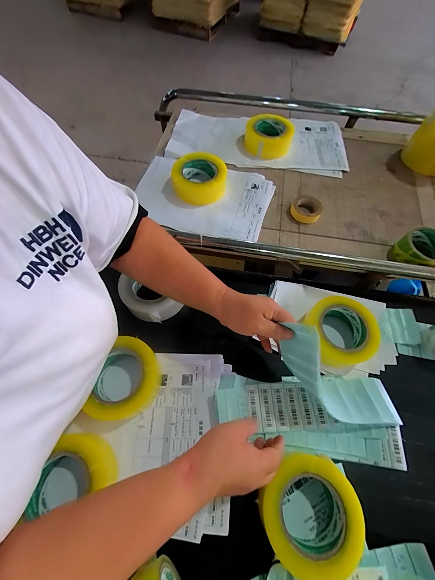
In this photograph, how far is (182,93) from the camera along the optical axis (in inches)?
28.36

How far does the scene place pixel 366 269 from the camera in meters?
0.492

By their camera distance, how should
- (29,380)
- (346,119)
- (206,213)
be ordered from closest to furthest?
(29,380) < (206,213) < (346,119)

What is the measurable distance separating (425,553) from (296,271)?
18.98 inches

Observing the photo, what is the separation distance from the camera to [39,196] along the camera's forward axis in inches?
7.66

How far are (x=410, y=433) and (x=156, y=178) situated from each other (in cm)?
73.8

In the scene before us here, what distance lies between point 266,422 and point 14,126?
471mm

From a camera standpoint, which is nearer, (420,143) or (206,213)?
(206,213)

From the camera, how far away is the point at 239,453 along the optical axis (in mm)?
289

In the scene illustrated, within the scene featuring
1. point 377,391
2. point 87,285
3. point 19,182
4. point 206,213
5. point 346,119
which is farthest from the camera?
point 346,119

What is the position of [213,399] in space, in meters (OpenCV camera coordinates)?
(-0.007, 0.191, 0.420)

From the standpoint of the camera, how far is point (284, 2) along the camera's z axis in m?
1.700

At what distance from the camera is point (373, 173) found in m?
0.668

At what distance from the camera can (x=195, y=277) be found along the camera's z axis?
0.369 m

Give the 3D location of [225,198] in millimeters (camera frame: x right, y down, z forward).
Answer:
(19, -225, 593)

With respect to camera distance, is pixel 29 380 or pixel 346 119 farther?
pixel 346 119

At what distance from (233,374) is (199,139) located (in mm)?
635

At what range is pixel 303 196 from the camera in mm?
590

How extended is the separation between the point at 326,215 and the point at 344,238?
0.074 meters

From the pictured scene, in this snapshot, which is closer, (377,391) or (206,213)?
(377,391)

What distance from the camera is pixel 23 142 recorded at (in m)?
0.181

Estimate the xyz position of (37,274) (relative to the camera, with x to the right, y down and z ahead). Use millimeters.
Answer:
(-159, -14, 213)

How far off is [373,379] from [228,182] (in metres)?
0.539
